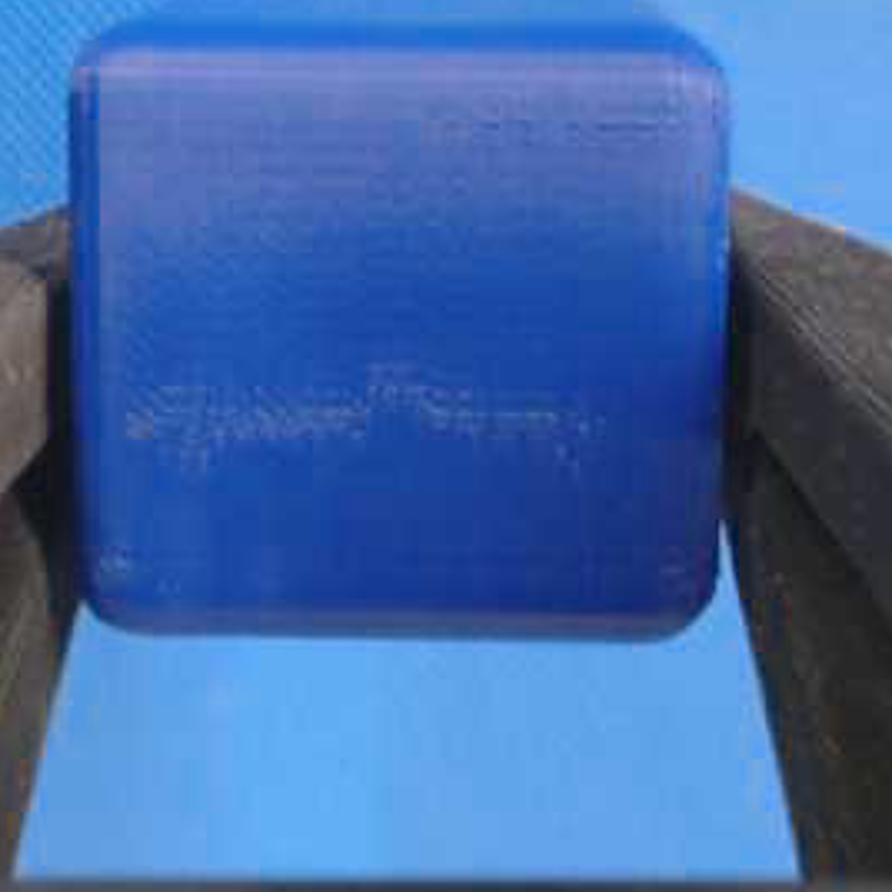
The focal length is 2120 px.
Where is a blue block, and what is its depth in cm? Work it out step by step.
Pixel: (401, 241)
Edges: (74, 316), (723, 316)
Size in pixels = 723 - 74 = 649 px
Actual size: about 4.0 cm
Depth = focal length * actual size / size in pixels = 2120 * 4.0 / 649 = 13.1 cm
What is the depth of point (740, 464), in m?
0.138
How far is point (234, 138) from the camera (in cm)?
13.0
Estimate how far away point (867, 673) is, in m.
0.121
